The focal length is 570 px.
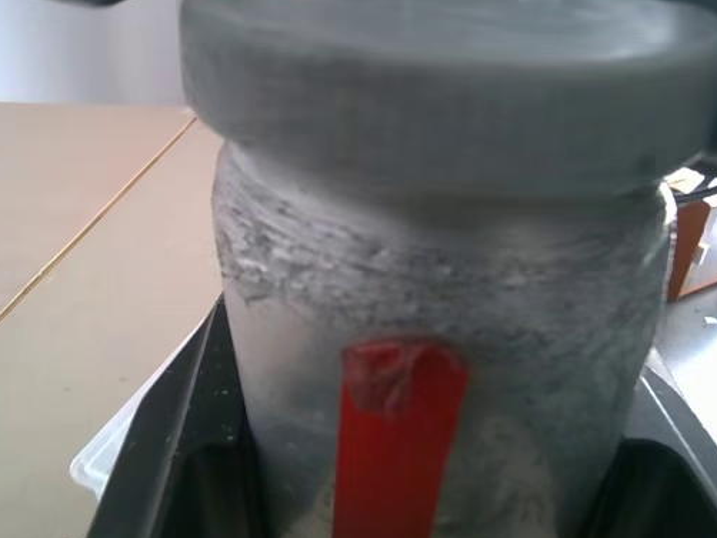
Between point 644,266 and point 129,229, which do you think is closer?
point 644,266

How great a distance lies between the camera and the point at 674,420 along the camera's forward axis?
6.5 cm

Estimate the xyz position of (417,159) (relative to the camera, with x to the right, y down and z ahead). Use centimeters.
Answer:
(0.5, -1.0, 5.2)

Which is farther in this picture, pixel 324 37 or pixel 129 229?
pixel 129 229

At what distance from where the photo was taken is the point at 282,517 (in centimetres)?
6.5

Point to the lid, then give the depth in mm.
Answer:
(457, 86), 50 mm

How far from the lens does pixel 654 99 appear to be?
0.053 metres

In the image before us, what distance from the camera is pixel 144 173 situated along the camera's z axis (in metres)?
0.478

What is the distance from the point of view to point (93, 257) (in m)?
0.368

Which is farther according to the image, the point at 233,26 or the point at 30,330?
the point at 30,330

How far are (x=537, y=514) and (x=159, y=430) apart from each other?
42mm

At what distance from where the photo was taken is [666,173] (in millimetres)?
57

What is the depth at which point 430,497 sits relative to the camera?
0.058m

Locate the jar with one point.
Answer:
(442, 348)

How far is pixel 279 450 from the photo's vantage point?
61mm

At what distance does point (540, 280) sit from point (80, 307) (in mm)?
324

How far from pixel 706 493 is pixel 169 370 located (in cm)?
6.0

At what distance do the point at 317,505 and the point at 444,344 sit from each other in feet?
0.075

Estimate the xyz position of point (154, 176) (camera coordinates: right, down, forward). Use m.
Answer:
(-0.176, -0.080, 0.477)
